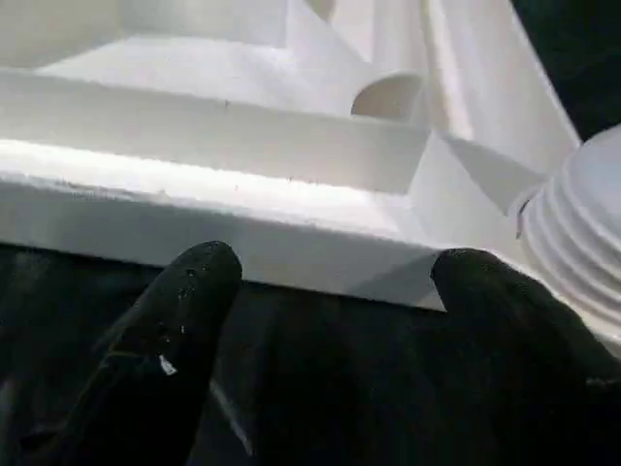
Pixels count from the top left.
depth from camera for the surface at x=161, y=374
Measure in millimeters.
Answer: 67 millimeters
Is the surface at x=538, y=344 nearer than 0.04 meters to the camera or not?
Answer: No
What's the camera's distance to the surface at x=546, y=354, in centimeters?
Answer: 6.8 centimeters
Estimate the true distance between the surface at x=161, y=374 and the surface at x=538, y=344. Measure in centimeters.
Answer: 6.8 centimeters
